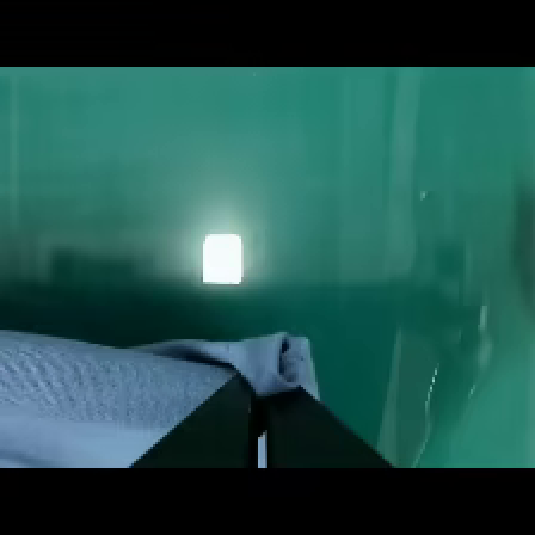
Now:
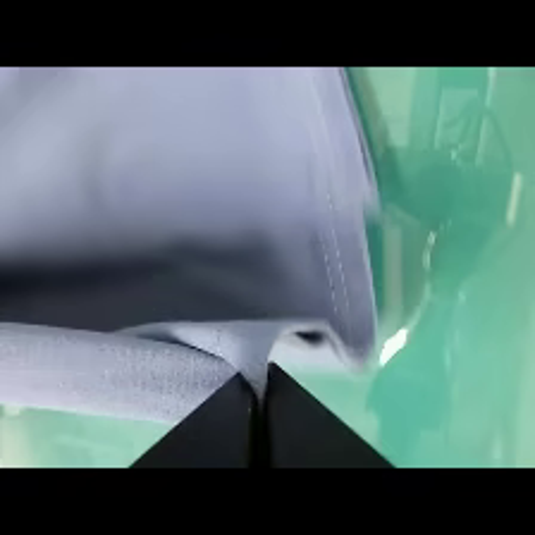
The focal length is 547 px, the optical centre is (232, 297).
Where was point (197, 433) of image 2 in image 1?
on the gripper
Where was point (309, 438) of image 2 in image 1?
on the gripper
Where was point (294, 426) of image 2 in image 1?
on the gripper
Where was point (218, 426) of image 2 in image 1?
on the gripper
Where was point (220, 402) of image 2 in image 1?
on the gripper
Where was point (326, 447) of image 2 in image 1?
on the gripper
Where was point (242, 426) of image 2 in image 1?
on the gripper
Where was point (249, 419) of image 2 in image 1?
on the gripper
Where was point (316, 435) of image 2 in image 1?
on the gripper
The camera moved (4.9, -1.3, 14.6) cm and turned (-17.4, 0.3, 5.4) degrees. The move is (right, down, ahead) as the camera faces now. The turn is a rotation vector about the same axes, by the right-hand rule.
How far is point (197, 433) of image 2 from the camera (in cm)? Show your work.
In image 1: it moves with the camera, so can't triangulate
Depth ≈ 11.8 cm
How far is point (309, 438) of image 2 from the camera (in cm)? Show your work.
In image 1: it moves with the camera, so can't triangulate
Depth ≈ 11.6 cm
